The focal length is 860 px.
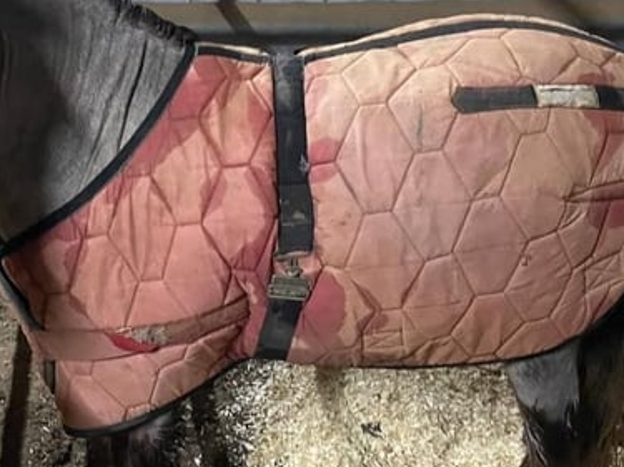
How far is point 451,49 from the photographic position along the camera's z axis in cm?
143

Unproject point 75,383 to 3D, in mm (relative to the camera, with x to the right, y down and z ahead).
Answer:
(-389, 247, 1384)

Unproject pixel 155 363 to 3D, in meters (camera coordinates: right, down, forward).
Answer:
(-0.25, 0.21, 1.35)

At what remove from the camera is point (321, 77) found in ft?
4.60

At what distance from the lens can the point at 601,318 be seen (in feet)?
5.03

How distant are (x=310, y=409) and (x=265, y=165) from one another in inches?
40.6

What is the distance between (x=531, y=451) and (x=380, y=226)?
665 millimetres

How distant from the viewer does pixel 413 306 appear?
141 centimetres

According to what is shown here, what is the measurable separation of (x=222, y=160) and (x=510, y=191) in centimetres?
45

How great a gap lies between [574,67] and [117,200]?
29.8 inches

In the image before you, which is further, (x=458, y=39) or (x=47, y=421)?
(x=47, y=421)

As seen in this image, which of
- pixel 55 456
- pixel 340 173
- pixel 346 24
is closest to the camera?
pixel 340 173

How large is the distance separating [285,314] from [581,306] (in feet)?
1.66

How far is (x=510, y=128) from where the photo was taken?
1367 mm

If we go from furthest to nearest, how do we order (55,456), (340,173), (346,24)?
(346,24), (55,456), (340,173)

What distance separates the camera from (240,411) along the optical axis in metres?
2.18

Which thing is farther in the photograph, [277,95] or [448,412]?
[448,412]

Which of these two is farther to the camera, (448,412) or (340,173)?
(448,412)

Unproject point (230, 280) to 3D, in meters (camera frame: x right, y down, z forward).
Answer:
(-0.13, 0.07, 1.33)

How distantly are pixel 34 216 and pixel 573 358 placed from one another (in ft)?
3.23

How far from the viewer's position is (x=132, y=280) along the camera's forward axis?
1294mm

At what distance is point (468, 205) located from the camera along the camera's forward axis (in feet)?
4.48

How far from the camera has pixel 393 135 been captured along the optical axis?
4.42ft
